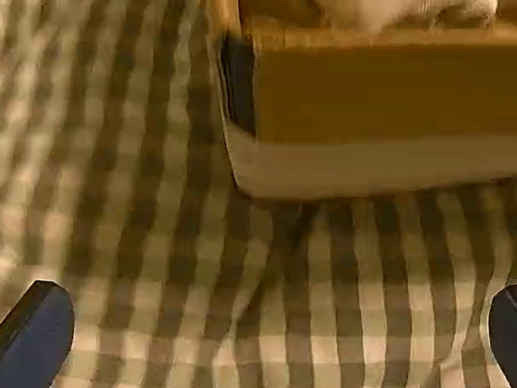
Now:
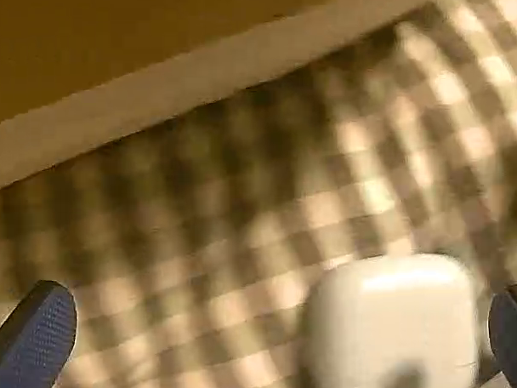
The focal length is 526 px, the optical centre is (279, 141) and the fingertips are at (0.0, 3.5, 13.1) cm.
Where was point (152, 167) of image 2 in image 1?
[500, 207]
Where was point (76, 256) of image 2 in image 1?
[434, 260]
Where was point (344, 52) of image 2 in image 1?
out of view
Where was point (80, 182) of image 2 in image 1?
[442, 206]
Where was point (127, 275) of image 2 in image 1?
[470, 282]
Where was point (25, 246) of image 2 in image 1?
[401, 243]
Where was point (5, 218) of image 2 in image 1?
[380, 218]
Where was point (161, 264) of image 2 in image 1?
[497, 279]
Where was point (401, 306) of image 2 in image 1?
out of view
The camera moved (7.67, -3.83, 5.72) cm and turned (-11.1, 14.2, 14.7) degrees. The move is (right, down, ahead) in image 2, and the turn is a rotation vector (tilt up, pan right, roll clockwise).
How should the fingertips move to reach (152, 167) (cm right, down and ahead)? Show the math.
In image 1: (500, 207)
Lens distortion: too large to triangulate
Estimated depth ≈ 16.1 cm
Right of the camera = (x - centre x) · depth / focal length = (152 - 279) · 16.1 / 526 = -3.9 cm
Down from the camera = (y - centre y) · depth / focal length = (167 - 141) · 16.1 / 526 = 0.8 cm
Offset = (right, down, depth) - fingertips = (-3.9, 0.8, 16.1) - (0.0, 3.5, 13.1) = (-3.9, -2.7, 3.0) cm
Between the fingers? no
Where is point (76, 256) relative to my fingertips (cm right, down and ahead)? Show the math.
In image 1: (434, 260)
Lens distortion: too large to triangulate
Estimated depth ≈ 14.7 cm
Right of the camera ≈ -6.1 cm
Down from the camera ≈ 3.5 cm
Offset = (right, down, depth) - fingertips = (-6.1, 3.5, 14.7) - (0.0, 3.5, 13.1) = (-6.1, 0.0, 1.6) cm
Between the fingers? no
